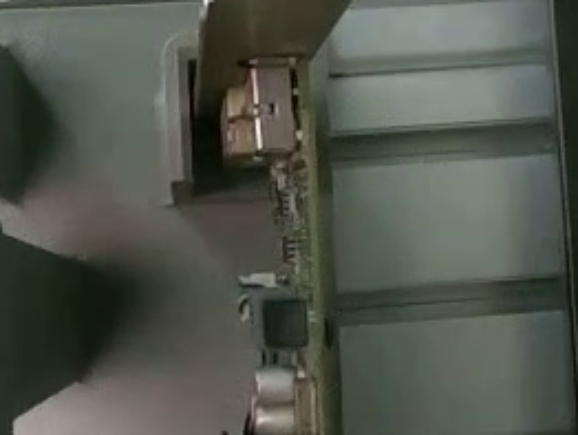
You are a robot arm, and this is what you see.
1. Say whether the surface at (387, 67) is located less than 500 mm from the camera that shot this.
yep
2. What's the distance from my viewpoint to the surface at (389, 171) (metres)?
around 0.225 m
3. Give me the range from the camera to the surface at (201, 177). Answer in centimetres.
around 19.5 cm
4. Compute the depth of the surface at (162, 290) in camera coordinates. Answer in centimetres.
around 21.3 cm
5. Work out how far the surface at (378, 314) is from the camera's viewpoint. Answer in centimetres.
around 22.1 cm
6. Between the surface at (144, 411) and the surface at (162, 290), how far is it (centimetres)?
around 3.0 cm
